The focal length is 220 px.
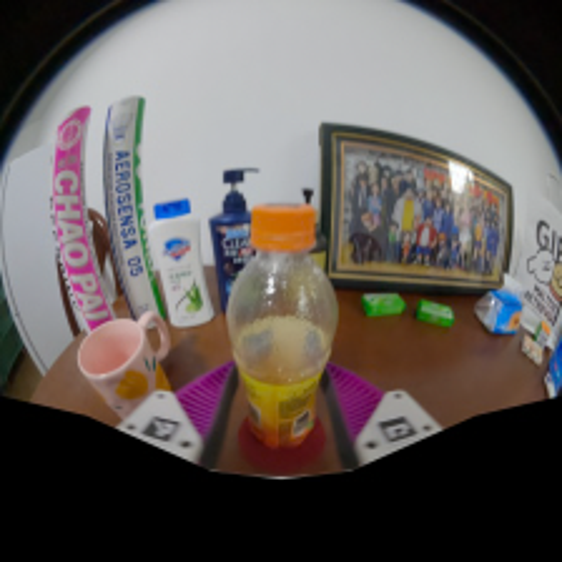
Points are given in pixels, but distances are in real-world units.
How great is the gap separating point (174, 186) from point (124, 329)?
437 millimetres

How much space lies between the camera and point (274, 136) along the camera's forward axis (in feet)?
1.403

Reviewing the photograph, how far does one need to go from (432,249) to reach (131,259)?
23.27 inches

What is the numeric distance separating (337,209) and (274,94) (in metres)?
0.328

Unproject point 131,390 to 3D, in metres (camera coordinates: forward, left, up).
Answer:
(0.150, 0.143, -0.105)

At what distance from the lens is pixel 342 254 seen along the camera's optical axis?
448mm

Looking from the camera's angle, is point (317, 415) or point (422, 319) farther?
point (422, 319)

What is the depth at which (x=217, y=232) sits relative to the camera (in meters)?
0.306

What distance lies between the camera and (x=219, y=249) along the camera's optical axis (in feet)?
1.043

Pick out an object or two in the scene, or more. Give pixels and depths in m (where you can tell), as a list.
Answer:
- wall [277,89]
- bottle [282,339]: 0.093 m

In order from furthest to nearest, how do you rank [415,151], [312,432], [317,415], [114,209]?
1. [415,151]
2. [114,209]
3. [317,415]
4. [312,432]

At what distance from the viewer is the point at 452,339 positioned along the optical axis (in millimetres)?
292

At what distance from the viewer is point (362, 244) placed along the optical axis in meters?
0.435

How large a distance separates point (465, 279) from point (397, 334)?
30.7 cm

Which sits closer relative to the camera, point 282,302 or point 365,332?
point 282,302

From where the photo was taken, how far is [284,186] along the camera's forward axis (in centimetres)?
47.9

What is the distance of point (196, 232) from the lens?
29.7 cm

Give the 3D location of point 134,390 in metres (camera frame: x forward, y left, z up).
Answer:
(0.152, 0.142, -0.106)
